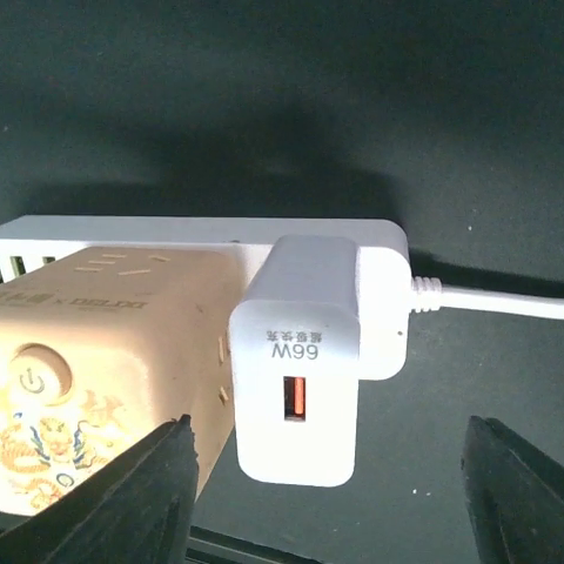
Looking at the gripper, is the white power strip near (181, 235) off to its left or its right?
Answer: The white power strip near (181, 235)? left.
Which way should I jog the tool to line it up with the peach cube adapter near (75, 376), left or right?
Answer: My answer: left.
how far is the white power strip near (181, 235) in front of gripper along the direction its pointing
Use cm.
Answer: Something like 6.7 centimeters.
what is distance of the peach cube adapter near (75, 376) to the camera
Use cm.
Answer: Around 9.6 centimeters.
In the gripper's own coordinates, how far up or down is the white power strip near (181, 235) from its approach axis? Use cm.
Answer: Move 2.1 centimeters up.
